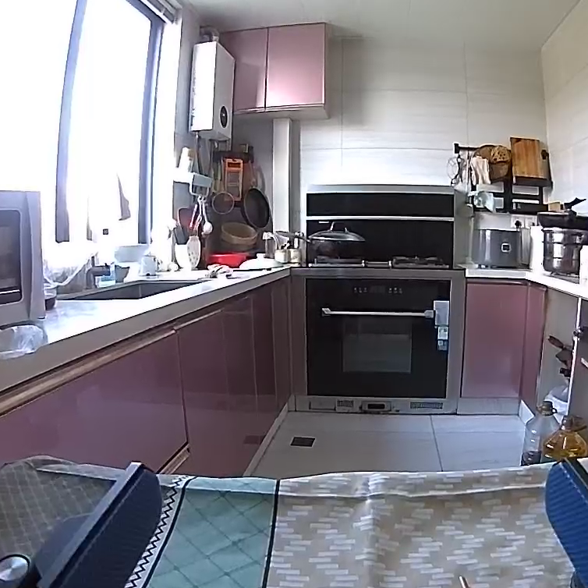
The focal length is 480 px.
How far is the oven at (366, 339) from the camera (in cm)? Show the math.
True size ≈ 85.2 cm
Opposite edges: (300, 339), (461, 341)
Apparent size = √((461 - 300)² + (341 - 339)²) = 161 px
Distance from the camera = focal length × true size / apparent size = 480 × 85.2 / 161 = 254.0 cm
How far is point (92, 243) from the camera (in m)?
1.422
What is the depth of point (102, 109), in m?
1.758
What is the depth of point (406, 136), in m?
2.847
